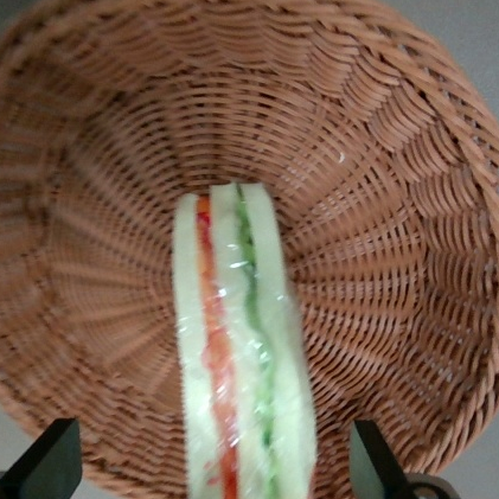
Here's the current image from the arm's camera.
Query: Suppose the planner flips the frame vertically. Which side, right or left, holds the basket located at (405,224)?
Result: Right
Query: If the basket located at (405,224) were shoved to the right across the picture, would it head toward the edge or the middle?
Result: The edge
